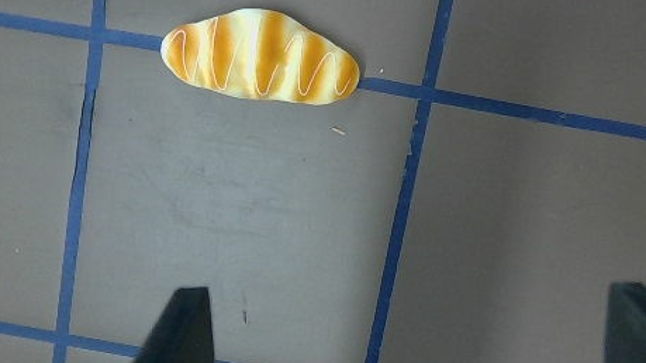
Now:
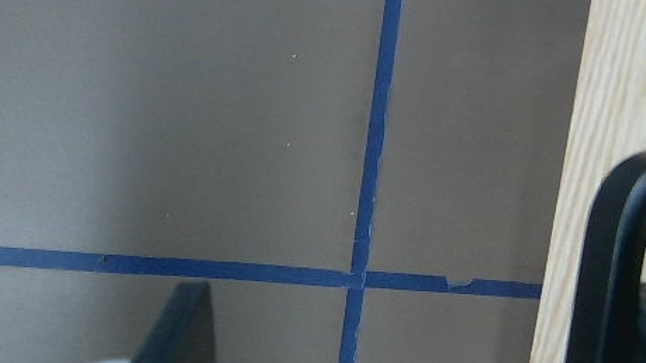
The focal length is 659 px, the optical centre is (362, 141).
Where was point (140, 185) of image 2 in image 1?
[596, 62]
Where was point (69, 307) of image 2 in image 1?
[534, 148]
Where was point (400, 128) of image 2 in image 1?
out of view
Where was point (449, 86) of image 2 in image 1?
out of view
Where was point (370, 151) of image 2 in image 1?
out of view
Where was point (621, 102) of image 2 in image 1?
out of view
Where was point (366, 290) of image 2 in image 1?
out of view
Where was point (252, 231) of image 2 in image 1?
out of view
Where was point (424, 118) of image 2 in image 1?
out of view
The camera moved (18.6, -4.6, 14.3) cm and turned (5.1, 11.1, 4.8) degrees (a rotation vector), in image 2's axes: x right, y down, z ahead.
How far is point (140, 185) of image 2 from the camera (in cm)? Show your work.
Same point in image 1: (596, 62)
Lens distortion: small
Without the rotation = (596, 62) rotated by (-5.1, -11.1, -4.8) degrees = (454, 110)
Disparity in x = 454 - 140 = 314 px
Pixels from centre = 454 - 362 = 92 px
Depth = (focal length · move right - pixels from centre · move ahead) / disparity = (659 · 18.6 - 92 · 14.3) / 314 = (12257.4 - 1315.6) / 314 = 10941.8 / 314 = 34.8 cm
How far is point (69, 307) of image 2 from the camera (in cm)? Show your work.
Same point in image 1: (534, 148)
Lens distortion: small
Without the rotation = (534, 148) rotated by (-5.1, -11.1, -4.8) degrees = (406, 197)
Disparity in x = 406 - 69 = 337 px
Pixels from centre = 406 - 362 = 44 px
Depth = (focal length · move right - pixels from centre · move ahead) / disparity = (659 · 18.6 - 44 · 14.3) / 337 = (12257.4 - 629.2) / 337 = 11628.2 / 337 = 34.5 cm
